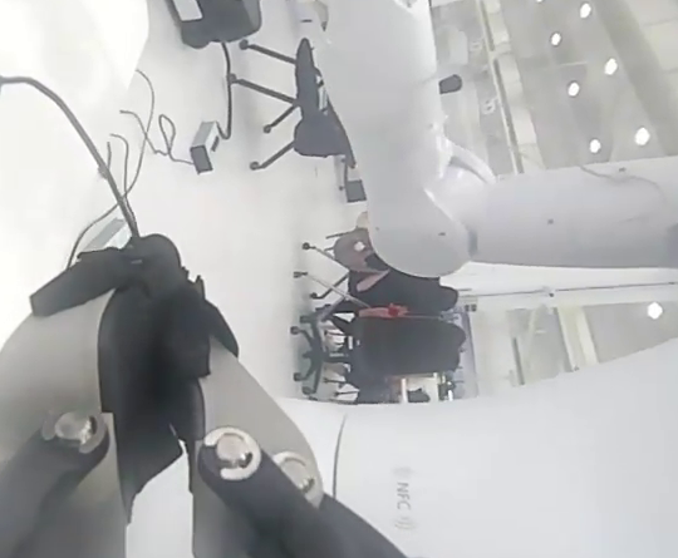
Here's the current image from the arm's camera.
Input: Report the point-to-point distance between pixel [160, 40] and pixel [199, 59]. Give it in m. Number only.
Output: 0.42
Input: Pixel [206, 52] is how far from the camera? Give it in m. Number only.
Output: 2.77
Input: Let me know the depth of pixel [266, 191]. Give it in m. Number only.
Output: 3.76
